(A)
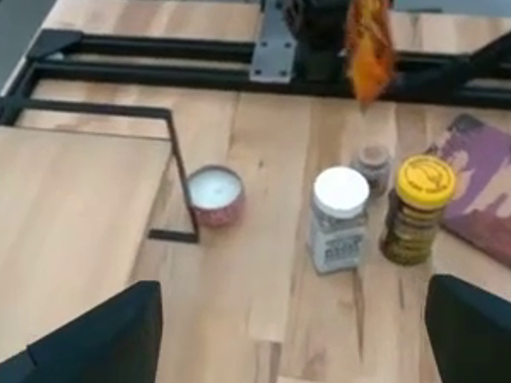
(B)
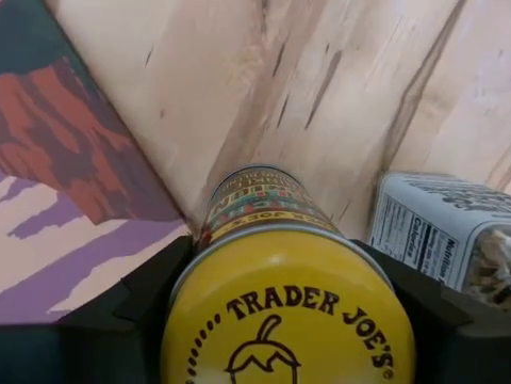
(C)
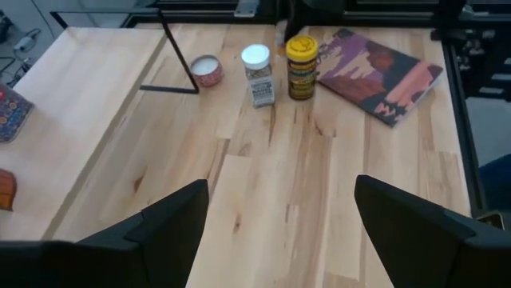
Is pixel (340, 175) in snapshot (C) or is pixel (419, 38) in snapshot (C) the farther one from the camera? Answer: Pixel (419, 38) in snapshot (C).
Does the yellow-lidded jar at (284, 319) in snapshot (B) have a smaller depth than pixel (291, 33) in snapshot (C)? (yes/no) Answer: Yes.
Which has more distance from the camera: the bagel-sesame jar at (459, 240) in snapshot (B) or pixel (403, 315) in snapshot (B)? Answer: The bagel-sesame jar at (459, 240) in snapshot (B).
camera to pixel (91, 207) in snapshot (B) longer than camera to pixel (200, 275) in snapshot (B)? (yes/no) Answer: Yes.
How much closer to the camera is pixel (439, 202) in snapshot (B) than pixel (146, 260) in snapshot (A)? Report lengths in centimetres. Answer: 42.9 cm.
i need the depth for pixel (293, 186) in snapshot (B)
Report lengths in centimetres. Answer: 13.2 cm.
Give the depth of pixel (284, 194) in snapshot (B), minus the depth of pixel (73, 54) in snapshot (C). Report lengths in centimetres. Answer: -29.5 cm.
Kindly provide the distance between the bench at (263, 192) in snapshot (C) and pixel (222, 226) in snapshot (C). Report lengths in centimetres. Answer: 7.9 cm.
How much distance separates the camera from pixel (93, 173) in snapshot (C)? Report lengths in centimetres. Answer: 45.8 cm.
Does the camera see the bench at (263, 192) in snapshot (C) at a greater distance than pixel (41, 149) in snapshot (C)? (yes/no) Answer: Yes.
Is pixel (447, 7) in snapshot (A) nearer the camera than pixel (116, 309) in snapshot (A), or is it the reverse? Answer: Pixel (116, 309) in snapshot (A).
